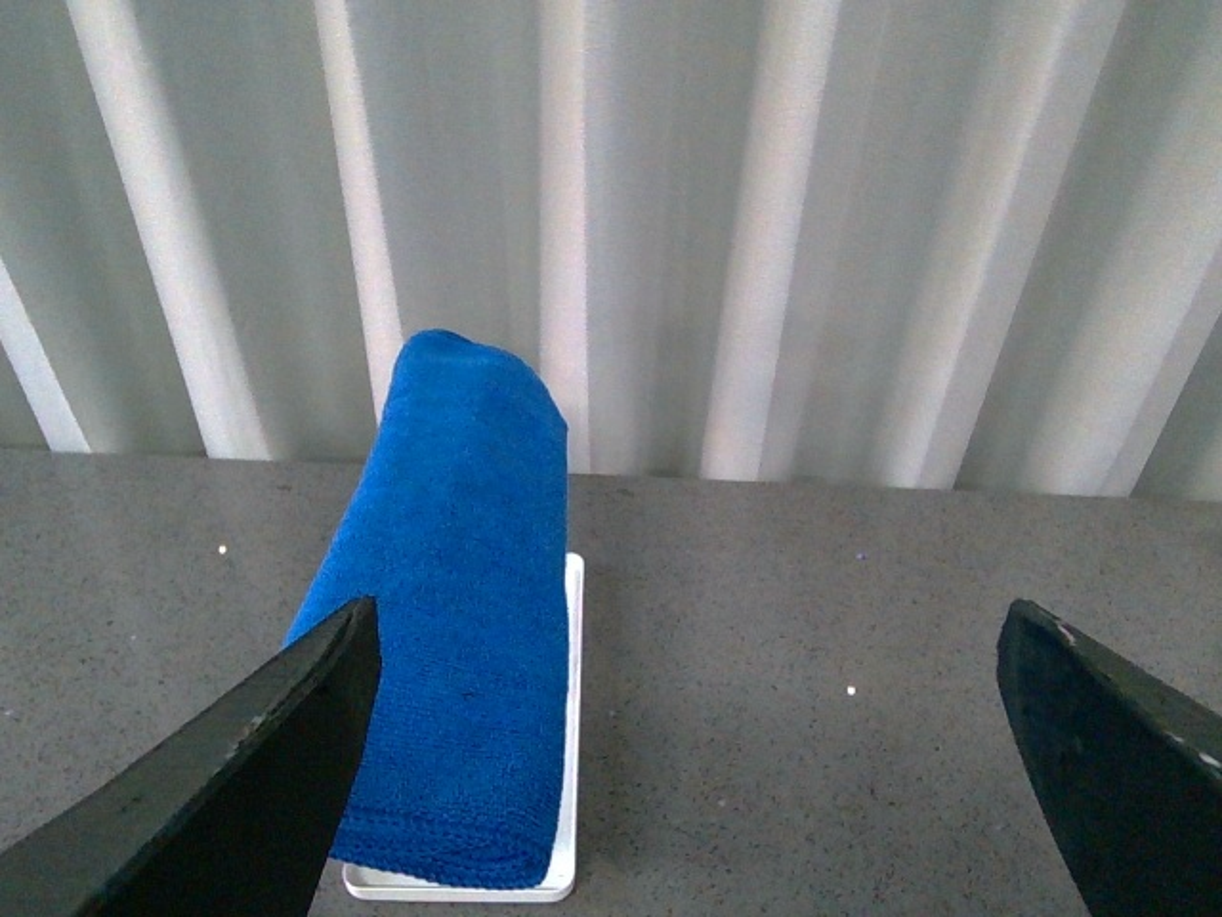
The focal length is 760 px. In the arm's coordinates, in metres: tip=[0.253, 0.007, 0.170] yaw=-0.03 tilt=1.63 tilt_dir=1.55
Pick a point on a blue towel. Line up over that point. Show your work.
Blue towel: at (451, 530)
Spot straight below the gripper: below the image
Error right in the image ≈ -0.072 m
Error up in the image ≈ 0.186 m
Image right, in the arm's axes = (cos(yaw), sin(yaw)) = (cos(-0.03), sin(-0.03)) = (1.000, -0.030)
Image up, in the arm's axes = (-sin(yaw), cos(yaw)) = (0.030, 1.000)
Move = error right × image right + error up × image up = -0.072 × (1.000, -0.030) + 0.186 × (0.030, 1.000) = (-0.066, 0.188) m
Target = tip + move = (0.253, 0.007) + (-0.066, 0.188) = (0.187, 0.195) m
Distance to move = √((-0.066)² + 0.188²) = 0.199 m
Already lined up (within 0.02 m)? 0.199 ≥ 0.02, so no
